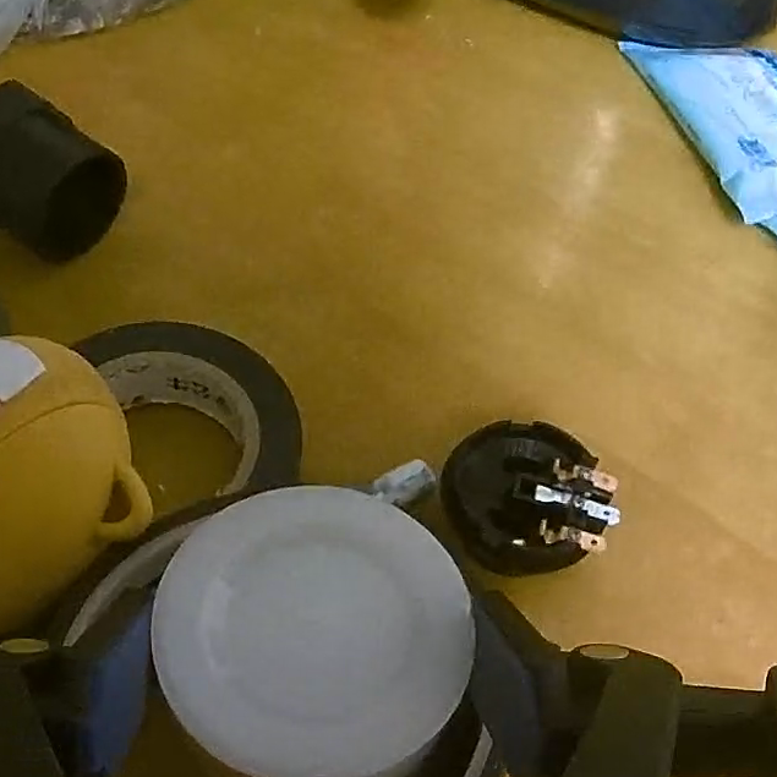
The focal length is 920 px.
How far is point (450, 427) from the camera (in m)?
0.25
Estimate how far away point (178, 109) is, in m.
0.33
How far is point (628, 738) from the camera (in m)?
0.08
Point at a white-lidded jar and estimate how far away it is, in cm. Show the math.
Position in the image: (315, 625)
Edges: (182, 724), (462, 577)
Apparent size = √((462 − 182)² + (724 − 577)²) = 316 px
Physical size ≈ 5.1 cm
Distance = focal length × physical size ÷ apparent size = 920 × 5.1 ÷ 316 = 14.8 cm
